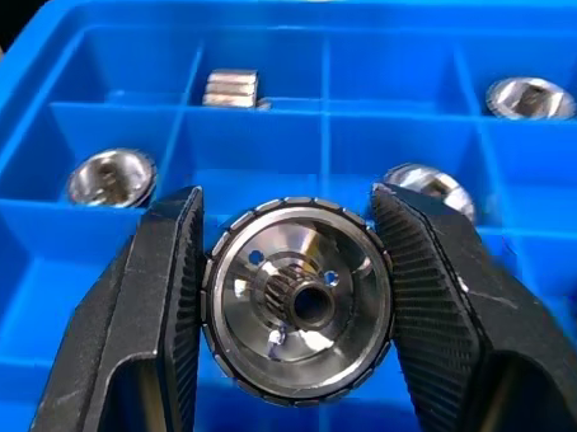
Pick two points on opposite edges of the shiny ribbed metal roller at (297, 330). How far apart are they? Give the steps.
True size: about 3.4 cm
Endpoints: (297, 198), (297, 404)
Size in the image = 404 - 198 = 206 px
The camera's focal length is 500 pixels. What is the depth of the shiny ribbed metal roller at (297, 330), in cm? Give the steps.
Depth = focal length * true size / size in the image = 500 * 3.4 / 206 = 8.3 cm
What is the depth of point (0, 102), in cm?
16.6
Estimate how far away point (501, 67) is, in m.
0.19
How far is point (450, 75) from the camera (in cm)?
19.0
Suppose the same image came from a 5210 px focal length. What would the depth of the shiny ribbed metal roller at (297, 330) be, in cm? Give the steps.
Depth = focal length * true size / size in the image = 5210 * 3.4 / 206 = 86.0 cm
